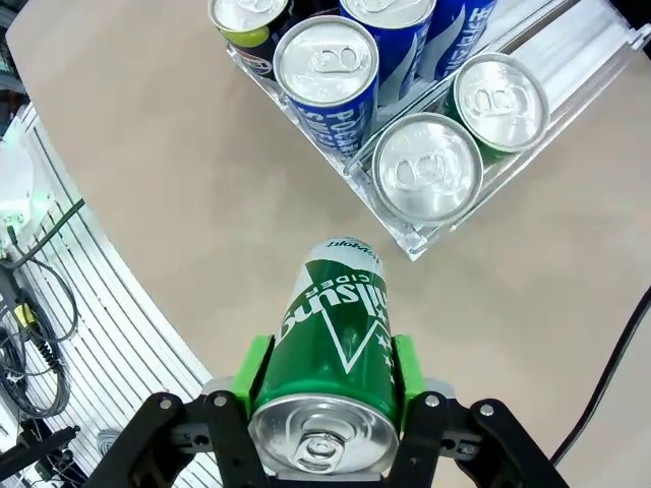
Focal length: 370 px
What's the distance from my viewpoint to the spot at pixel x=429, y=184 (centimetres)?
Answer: 16.2 centimetres.
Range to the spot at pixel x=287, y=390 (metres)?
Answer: 0.096 metres.
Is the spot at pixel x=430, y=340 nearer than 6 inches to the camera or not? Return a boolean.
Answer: False
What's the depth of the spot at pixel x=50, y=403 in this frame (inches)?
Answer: 21.3 inches.
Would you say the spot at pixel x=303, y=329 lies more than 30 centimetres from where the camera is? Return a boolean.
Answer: False
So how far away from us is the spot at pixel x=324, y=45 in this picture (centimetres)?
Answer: 16.0 centimetres.
